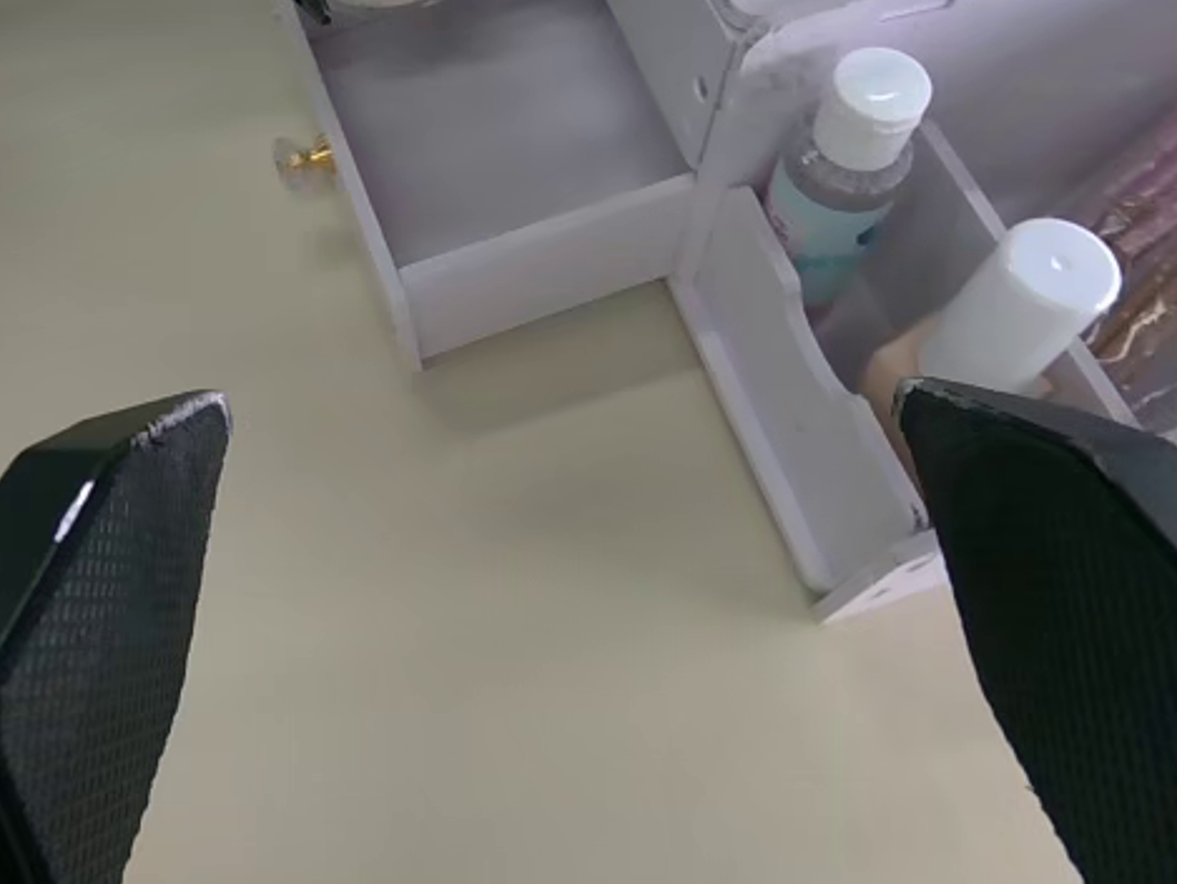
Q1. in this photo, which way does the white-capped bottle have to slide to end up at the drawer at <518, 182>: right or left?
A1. left

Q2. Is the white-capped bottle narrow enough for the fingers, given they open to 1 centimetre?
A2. no

